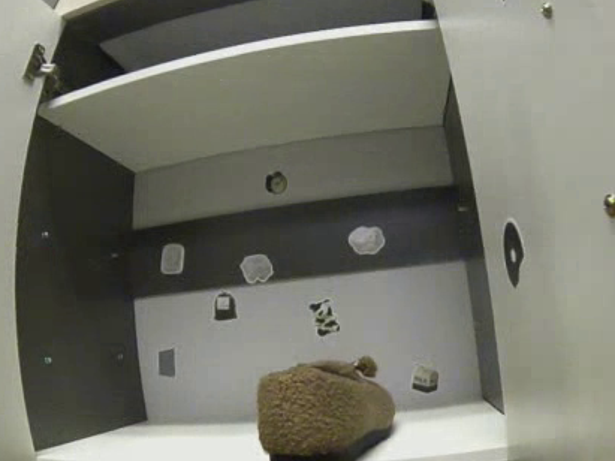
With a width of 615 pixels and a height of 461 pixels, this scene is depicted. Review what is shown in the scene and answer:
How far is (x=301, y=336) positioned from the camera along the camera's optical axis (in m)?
0.679

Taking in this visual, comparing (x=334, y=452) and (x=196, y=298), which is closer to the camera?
(x=334, y=452)

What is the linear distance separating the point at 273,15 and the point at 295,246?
0.390 meters

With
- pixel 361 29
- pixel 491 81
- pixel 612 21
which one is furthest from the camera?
pixel 361 29

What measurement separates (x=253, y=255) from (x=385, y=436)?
1.290 ft

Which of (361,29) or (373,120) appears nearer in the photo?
(361,29)

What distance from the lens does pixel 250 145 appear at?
0.745 metres

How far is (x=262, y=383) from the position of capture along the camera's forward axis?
1.082 ft

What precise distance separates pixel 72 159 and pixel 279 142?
1.057ft

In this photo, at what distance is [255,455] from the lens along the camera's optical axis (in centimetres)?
38.6

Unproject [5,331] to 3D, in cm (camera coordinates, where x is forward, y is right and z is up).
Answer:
(40.8, -31.7, -10.0)

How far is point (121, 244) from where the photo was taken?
0.713 metres

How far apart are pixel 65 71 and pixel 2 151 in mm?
180

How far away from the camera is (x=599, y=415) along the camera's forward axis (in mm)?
141

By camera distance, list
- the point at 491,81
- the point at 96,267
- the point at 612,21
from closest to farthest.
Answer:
1. the point at 612,21
2. the point at 491,81
3. the point at 96,267

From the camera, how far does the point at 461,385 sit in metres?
0.618

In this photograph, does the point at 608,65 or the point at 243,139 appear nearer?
the point at 608,65

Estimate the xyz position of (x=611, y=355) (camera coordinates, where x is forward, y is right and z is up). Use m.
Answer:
(0.134, 0.104, -0.047)

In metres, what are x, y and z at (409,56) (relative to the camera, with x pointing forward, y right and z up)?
(0.517, 0.110, 0.236)

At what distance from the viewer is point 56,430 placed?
0.453 metres

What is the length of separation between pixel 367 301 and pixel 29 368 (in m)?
0.465

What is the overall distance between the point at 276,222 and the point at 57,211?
32.7 centimetres

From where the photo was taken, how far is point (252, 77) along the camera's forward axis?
0.538 m
